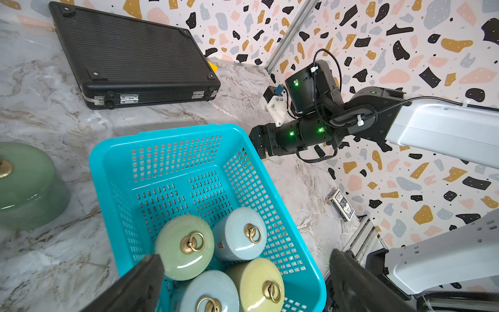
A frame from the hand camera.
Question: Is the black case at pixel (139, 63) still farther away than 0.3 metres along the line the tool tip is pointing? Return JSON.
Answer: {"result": true}

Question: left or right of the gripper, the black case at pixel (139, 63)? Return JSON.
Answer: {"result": "left"}

